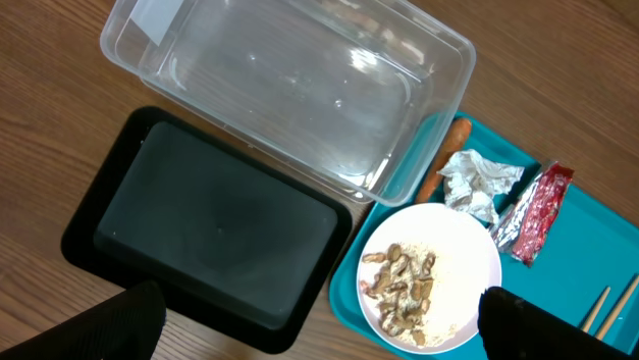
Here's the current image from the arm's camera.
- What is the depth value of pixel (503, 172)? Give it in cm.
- Roughly 38.7 cm.
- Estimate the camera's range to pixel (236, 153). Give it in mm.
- 395 mm from the camera.
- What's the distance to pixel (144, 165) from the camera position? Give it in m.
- Its depth is about 0.384 m.
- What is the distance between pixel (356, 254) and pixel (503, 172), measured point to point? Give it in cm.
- Approximately 20.0 cm.
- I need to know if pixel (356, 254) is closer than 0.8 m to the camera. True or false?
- true
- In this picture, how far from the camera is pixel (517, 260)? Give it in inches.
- It's 17.2 in away.
